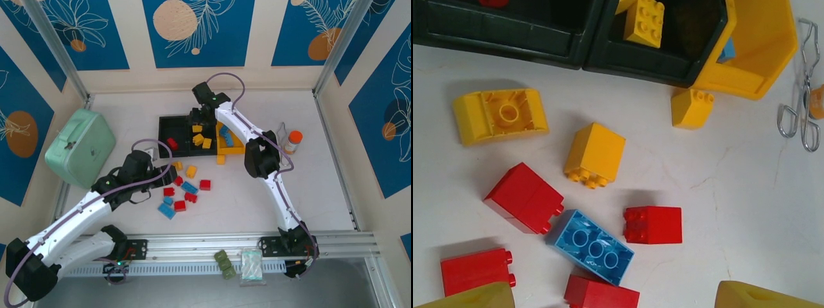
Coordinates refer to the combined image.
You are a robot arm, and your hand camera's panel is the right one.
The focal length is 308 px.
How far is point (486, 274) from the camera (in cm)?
19.7
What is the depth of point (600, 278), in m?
0.24
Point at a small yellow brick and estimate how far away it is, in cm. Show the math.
Pixel: (692, 106)
Opposite edges: (671, 109), (712, 109)
Apparent span = 712 - 671 = 41 px
Real span ≈ 4.1 cm
Distance from the camera = focal length * real span / apparent span = 308 * 4.1 / 41 = 30.8 cm
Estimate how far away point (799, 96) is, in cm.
47.1
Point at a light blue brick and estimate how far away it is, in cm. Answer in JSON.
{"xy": [591, 246], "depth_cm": 24.1}
